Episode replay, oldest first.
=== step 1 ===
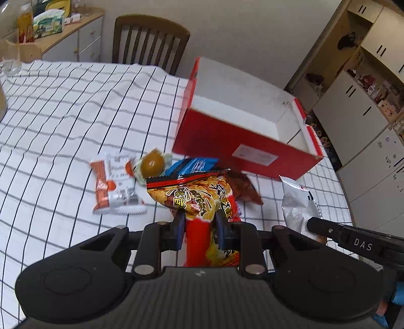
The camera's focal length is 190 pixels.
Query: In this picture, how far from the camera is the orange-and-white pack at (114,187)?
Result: 23.8 centimeters.
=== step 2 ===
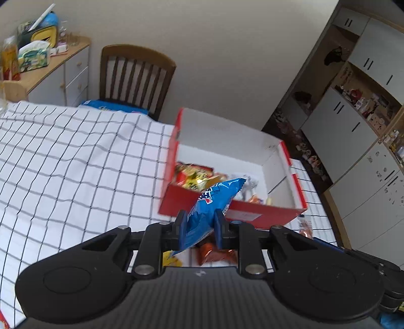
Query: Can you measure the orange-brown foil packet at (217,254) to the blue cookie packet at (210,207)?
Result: 17.3 centimeters.
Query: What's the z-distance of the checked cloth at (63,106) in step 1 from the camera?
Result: 31.1 centimeters.
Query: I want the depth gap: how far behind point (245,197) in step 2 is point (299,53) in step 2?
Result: 51.8 centimeters.
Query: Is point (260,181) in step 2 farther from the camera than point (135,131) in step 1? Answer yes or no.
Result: Yes.
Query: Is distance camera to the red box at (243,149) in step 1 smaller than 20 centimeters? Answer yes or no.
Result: No.
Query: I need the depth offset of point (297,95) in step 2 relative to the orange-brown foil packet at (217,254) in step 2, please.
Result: 227.6 centimeters.
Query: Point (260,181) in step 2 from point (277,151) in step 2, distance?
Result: 9.4 centimeters.
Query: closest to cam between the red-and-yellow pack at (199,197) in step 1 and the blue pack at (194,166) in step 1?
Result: The red-and-yellow pack.
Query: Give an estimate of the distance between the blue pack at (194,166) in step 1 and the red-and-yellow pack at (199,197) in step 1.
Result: 14.0 centimeters.
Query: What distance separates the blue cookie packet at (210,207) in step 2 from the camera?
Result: 14.5 centimeters.
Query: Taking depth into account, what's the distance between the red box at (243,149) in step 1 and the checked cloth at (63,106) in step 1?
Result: 37.9 centimeters.
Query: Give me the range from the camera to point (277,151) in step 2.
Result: 47.0 centimeters.
